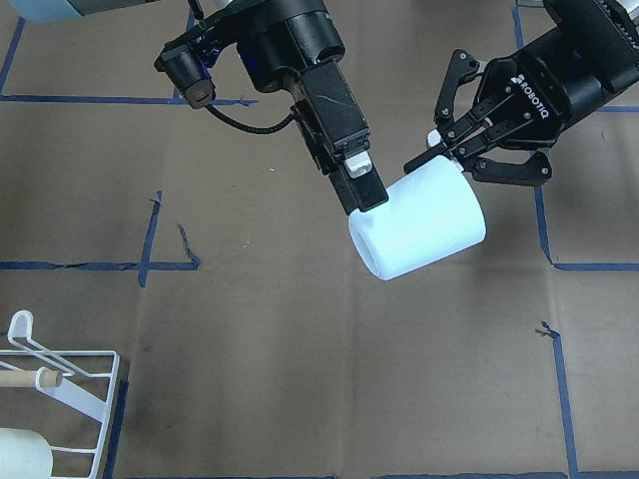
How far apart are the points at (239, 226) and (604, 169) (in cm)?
48.4
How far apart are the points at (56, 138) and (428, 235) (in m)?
0.634
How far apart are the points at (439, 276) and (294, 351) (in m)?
0.191
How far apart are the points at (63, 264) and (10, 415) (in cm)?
17.4
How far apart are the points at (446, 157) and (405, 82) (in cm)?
47.5
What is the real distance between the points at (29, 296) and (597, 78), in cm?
68.8
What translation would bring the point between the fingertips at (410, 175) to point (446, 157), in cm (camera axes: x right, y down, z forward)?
2.7, -1.4, -1.4
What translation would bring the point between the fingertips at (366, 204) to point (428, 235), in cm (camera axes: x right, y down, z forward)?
4.7, 2.2, -1.6
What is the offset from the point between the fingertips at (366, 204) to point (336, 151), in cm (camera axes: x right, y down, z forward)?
-1.7, -4.0, -5.7
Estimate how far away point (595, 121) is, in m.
0.981
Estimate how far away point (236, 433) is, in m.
0.751
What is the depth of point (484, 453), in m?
0.752
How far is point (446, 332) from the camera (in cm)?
81.9
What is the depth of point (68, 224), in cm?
86.3
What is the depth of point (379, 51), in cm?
101.7
